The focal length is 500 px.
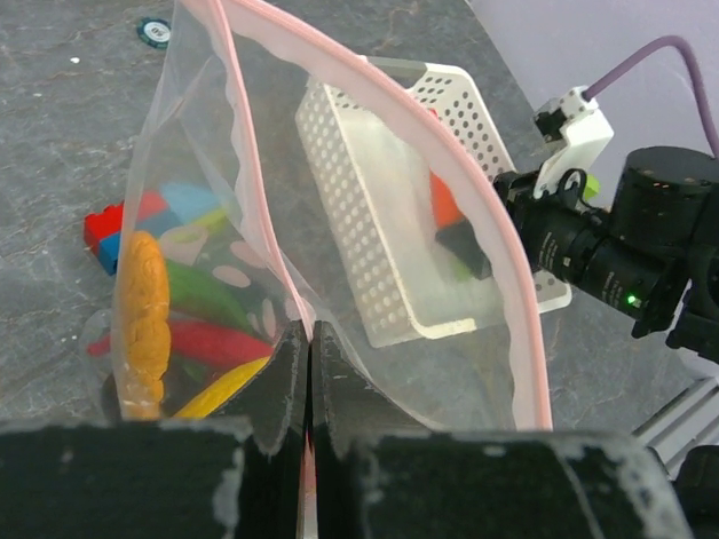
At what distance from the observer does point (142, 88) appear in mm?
460

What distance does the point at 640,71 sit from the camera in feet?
2.315

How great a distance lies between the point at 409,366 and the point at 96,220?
0.979 feet

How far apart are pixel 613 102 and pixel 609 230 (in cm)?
46.0

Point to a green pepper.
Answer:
[208, 295]

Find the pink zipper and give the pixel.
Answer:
(531, 339)

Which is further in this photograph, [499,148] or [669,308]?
[499,148]

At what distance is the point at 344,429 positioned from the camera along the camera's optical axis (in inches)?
2.86

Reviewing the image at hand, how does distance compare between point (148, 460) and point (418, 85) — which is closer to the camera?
point (148, 460)

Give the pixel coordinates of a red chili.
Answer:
(220, 342)

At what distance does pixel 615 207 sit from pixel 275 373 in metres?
0.329

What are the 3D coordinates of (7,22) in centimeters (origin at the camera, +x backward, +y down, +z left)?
(-41.9, -22.4, 31.9)

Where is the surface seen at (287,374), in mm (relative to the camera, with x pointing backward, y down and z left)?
(-99, 21, 15)

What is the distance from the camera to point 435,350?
19.14 inches

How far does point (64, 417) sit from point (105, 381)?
3.5cm

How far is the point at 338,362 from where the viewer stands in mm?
109

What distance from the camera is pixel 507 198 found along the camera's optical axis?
412mm

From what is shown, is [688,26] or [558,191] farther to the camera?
[688,26]

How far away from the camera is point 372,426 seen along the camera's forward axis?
0.075 m

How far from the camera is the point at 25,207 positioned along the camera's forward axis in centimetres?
36.6
